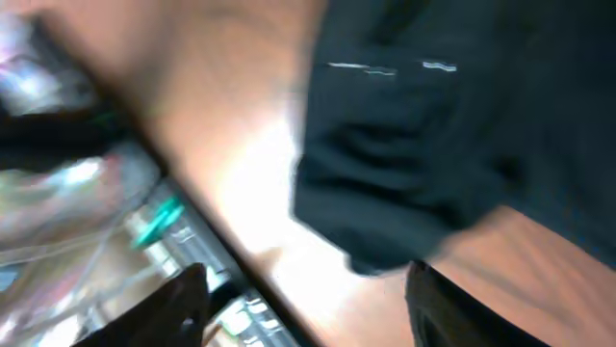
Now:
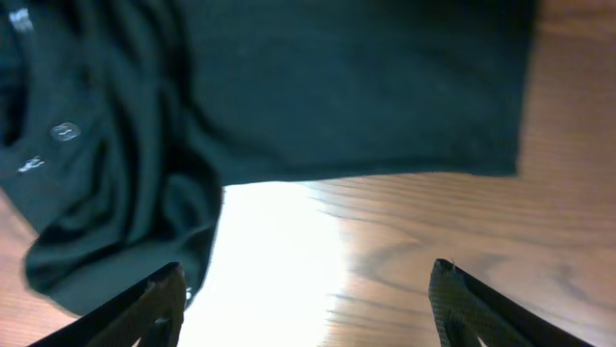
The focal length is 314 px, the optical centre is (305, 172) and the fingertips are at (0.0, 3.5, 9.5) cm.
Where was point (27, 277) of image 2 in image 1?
[300, 161]
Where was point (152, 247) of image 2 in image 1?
[424, 221]
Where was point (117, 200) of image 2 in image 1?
[438, 162]
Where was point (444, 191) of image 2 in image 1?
out of view
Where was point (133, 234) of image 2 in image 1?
[421, 198]
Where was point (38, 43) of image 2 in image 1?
out of view
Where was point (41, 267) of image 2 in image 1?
[313, 161]
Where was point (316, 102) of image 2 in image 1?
out of view
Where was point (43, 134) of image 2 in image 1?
[413, 55]
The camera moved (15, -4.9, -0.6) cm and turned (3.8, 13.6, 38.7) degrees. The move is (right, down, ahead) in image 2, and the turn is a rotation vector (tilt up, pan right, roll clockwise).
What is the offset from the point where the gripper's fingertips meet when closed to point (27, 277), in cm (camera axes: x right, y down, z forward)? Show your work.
In image 1: (300, 161)
Lens distortion: small
Corrected for the turn = (300, 161) rotated by (-3.8, -13.6, -38.7) degrees = (230, 211)
Parallax in x = 230 - 27 = 203 px
Pixels from centre = 230 - 305 = -75 px
Depth = (focal length * move right - pixels from centre * move ahead) / parallax = (314 * 15 - (-75) * (-0.6)) / 203 = (4710 - 45) / 203 = 4665 / 203 = 23.0 cm
Right of the camera: about -20.6 cm
Down from the camera: about 7.8 cm
Offset = (right, down, depth) - fingertips = (-20.6, 7.8, 23.0) - (0.0, 3.5, 9.5) = (-20.6, 4.3, 13.5) cm
Between the fingers? no
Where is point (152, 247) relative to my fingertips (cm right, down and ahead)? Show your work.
In image 1: (424, 221)
Lens distortion: small
Corrected for the turn = (424, 221) rotated by (-3.8, -13.6, -38.7) degrees = (360, 180)
Parallax in x = 360 - 152 = 208 px
Pixels from centre = 360 - 305 = 55 px
Depth = (focal length * move right - pixels from centre * move ahead) / parallax = (314 * 15 - 55 * (-0.6)) / 208 = (4710 - (-33)) / 208 = 4743 / 208 = 22.8 cm
Right of the camera = (x - centre x) * depth / focal length = (152 - 305) * 22.8 / 314 = -11.1 cm
Down from the camera = (y - centre y) * depth / focal length = (247 - 172) * 22.8 / 314 = 5.4 cm
Offset = (right, down, depth) - fingertips = (-11.1, 5.4, 22.8) - (0.0, 3.5, 9.5) = (-11.1, 1.9, 13.3) cm
Between the fingers? no
